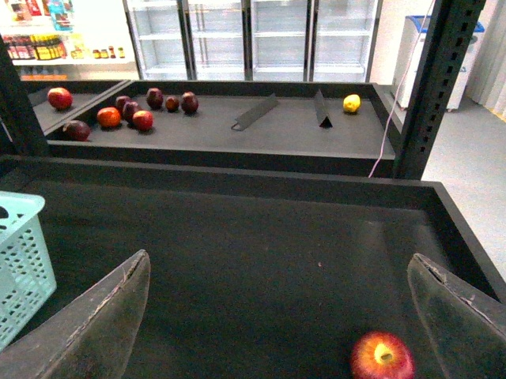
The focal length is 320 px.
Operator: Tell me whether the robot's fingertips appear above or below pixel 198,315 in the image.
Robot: above
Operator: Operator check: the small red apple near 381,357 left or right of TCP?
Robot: right
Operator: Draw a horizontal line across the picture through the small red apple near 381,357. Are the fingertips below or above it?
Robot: above
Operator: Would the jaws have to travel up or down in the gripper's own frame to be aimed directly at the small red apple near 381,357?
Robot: down
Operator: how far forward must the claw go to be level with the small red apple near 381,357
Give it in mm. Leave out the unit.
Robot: 172
